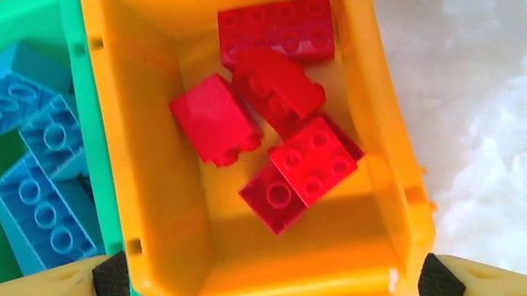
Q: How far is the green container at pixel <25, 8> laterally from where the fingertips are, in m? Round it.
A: left by 0.11
